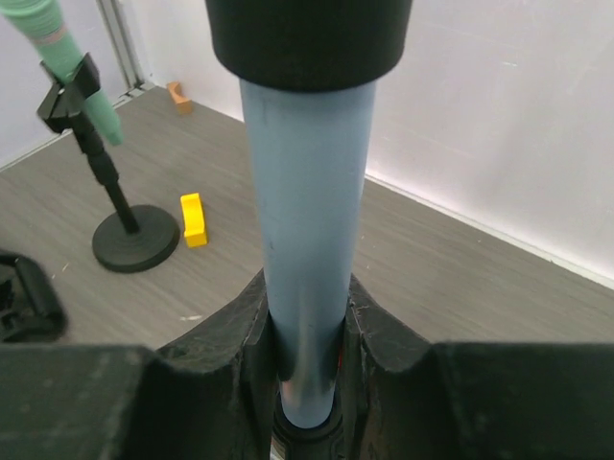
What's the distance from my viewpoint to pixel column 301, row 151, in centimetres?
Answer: That's 6 centimetres.
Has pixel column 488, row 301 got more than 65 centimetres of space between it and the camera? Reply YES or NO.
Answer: NO
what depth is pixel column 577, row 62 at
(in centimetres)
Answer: That's 41 centimetres.
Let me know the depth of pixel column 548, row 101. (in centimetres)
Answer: 45 centimetres.
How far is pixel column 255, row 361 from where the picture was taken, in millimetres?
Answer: Maybe 89 millimetres.
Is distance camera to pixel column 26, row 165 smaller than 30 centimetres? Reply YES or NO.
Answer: NO
